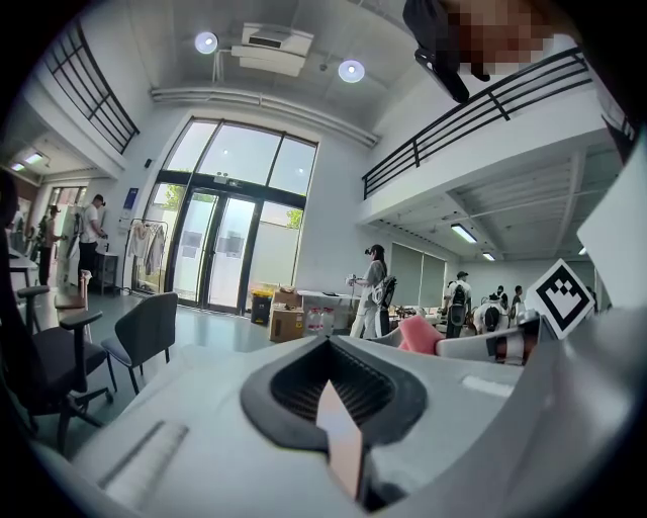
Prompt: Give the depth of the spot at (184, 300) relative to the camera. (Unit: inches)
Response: 87.8

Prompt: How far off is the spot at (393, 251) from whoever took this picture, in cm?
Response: 368.2

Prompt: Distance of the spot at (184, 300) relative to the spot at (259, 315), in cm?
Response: 151.7

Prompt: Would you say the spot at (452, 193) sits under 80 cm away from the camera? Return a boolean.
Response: False

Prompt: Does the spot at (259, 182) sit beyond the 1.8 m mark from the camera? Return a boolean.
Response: True

